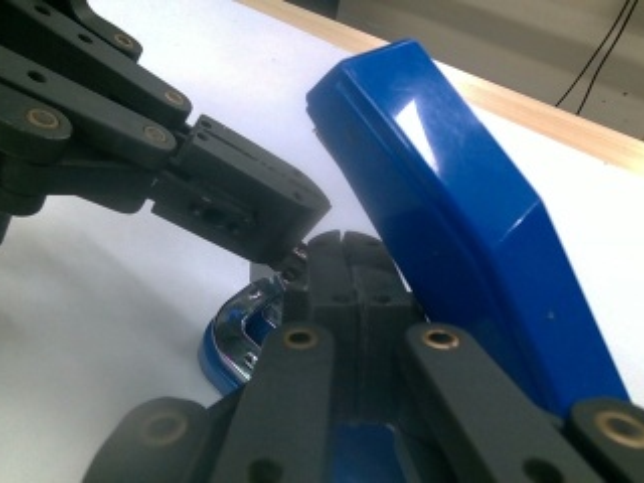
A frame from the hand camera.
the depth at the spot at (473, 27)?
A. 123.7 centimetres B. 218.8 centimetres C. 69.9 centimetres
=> A.
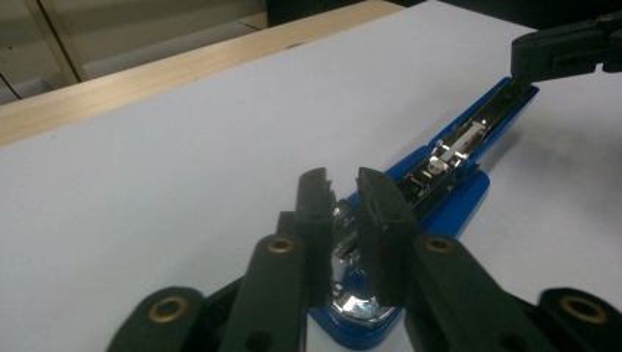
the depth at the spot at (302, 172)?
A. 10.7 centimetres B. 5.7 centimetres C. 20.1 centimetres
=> C.
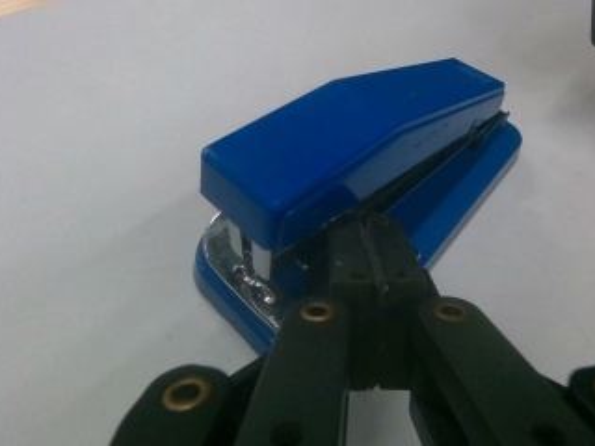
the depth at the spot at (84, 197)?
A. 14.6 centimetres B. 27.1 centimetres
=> A.
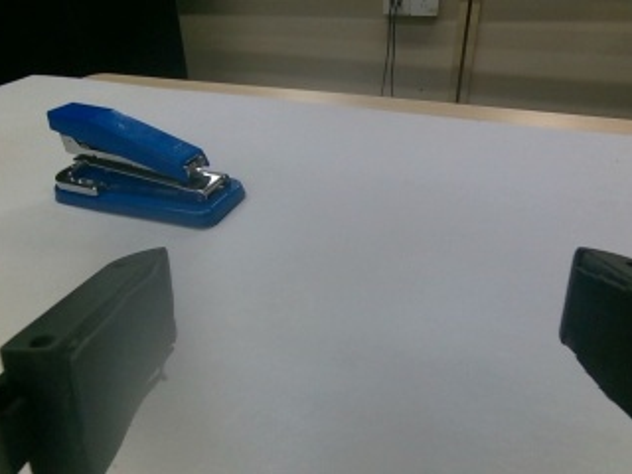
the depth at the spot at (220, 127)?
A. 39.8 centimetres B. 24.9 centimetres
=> A.
